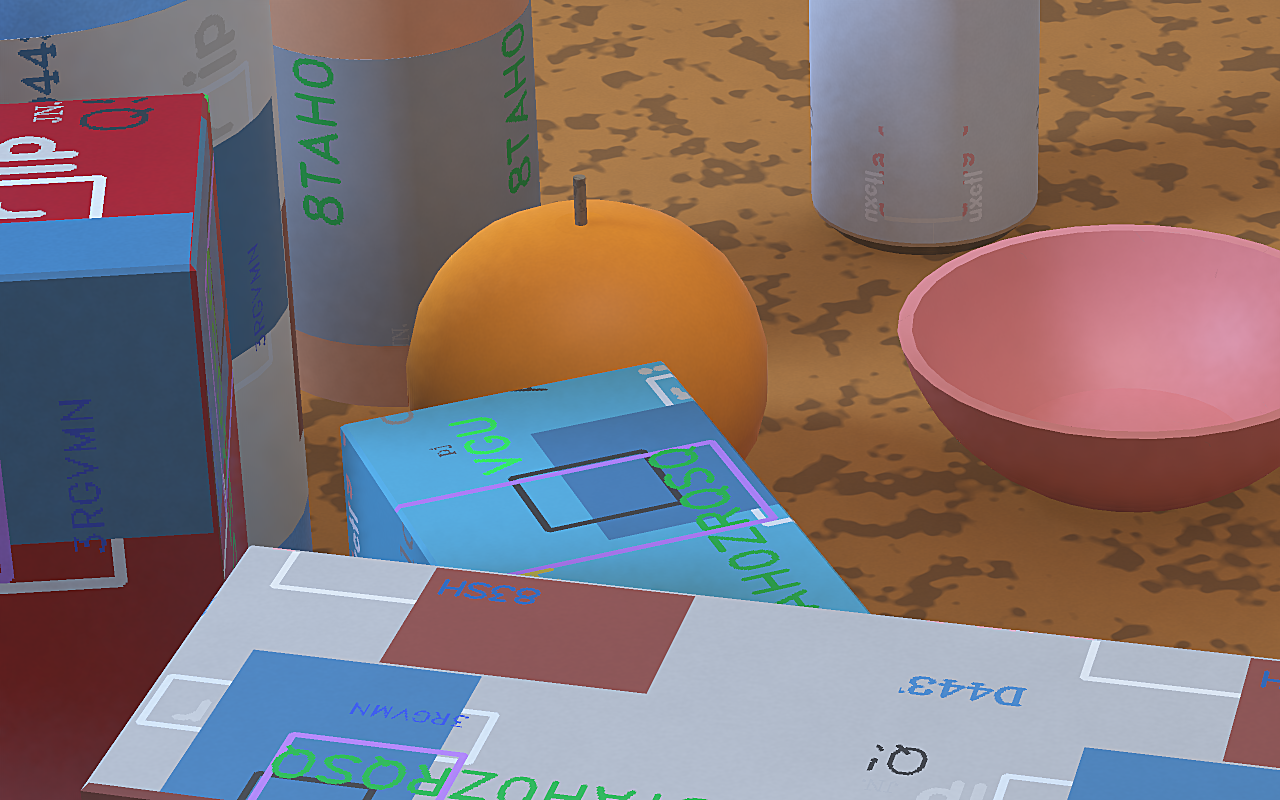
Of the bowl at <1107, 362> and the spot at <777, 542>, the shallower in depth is the spot at <777, 542>.
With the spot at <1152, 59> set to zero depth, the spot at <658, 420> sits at -12.7 in.
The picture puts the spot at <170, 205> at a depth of 25.0 in.
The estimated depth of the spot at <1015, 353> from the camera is 36.0 in.
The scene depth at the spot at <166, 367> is 24.6 in.
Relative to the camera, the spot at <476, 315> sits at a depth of 33.1 in.
